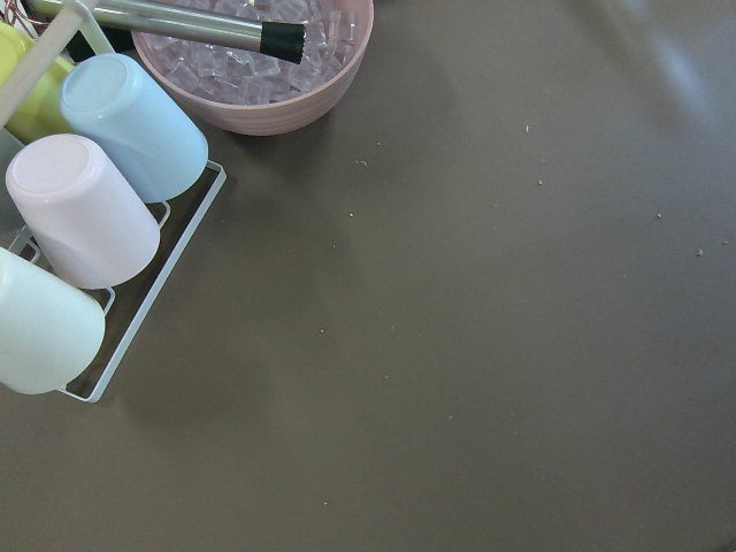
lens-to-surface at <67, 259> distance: 336 mm
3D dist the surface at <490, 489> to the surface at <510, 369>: 95 mm
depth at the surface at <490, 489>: 410 mm
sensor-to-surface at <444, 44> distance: 550 mm
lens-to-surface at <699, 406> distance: 437 mm
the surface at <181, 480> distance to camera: 404 mm
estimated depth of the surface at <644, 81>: 544 mm
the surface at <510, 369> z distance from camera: 441 mm
